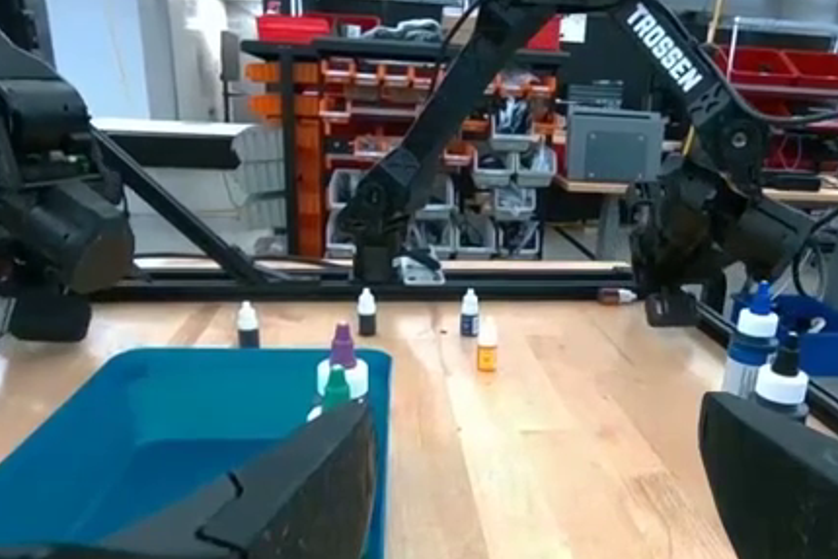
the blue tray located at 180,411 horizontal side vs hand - left
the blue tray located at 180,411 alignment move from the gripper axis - left: 22.1 cm, down: 16.6 cm
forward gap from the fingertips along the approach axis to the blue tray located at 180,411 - 29.0 cm
